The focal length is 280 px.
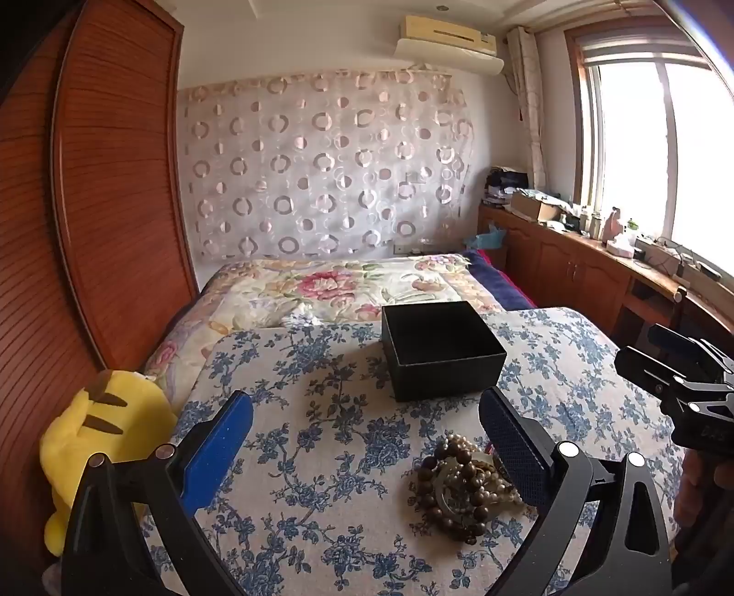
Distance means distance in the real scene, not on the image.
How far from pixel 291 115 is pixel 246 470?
217.1 cm

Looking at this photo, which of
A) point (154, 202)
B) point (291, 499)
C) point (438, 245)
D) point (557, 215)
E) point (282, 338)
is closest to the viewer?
point (291, 499)

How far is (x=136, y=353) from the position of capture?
0.71m

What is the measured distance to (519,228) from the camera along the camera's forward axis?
1.72 meters

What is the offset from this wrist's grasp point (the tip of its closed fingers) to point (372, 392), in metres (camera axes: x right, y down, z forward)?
(0.007, 0.060, 0.194)

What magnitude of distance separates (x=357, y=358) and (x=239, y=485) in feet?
0.74

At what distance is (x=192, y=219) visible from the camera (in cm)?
186.0

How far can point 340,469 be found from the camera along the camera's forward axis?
23.6cm

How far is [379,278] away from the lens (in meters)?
1.34

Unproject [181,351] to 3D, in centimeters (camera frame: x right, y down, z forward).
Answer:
(-54.9, 11.7, 70.5)

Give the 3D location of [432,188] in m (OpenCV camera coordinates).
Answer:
(0.524, -0.980, 2.045)

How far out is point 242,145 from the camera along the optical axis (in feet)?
5.51

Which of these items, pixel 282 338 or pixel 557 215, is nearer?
pixel 282 338

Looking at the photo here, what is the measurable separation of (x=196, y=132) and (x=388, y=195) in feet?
5.34

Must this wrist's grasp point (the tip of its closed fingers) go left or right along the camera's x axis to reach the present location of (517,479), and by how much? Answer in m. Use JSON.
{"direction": "right", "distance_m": 0.048}

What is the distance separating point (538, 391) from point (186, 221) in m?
2.42

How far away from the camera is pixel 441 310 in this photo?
1.294 feet

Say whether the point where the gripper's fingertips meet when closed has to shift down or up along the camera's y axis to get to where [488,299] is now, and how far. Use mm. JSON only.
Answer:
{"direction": "up", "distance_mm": 90}

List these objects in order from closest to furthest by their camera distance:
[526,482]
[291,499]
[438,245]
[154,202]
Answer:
1. [526,482]
2. [291,499]
3. [154,202]
4. [438,245]

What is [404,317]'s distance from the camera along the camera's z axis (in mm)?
391

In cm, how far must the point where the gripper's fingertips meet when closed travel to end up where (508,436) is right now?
7.0

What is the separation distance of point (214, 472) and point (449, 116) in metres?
2.43

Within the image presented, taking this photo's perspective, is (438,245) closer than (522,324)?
No

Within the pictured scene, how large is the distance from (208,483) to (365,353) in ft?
1.08

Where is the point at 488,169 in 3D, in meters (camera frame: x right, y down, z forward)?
(1.041, -1.219, 2.024)

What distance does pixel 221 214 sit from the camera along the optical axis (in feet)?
6.23
